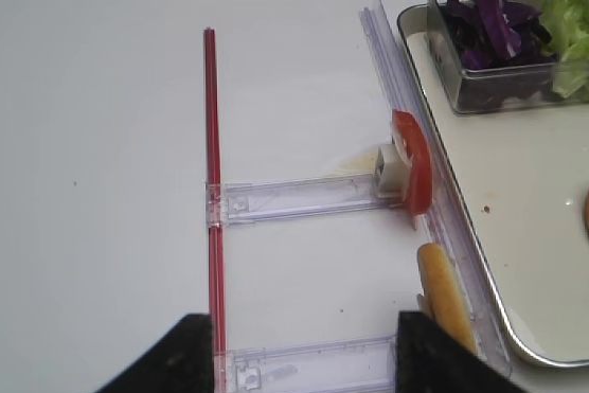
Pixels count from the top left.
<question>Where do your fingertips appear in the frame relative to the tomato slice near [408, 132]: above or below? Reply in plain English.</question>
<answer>The fingertips appear below the tomato slice near [408, 132] in the frame.</answer>
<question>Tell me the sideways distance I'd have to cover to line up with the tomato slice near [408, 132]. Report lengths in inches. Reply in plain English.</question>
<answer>Seen from the wrist camera, the tomato slice near [408, 132] is offset from the fingertips by 3.0 inches right.</answer>
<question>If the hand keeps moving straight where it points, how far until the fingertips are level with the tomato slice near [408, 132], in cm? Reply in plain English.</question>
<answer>For the fingertips to be even with the tomato slice near [408, 132], the arm must advance 26.7 centimeters.</answer>
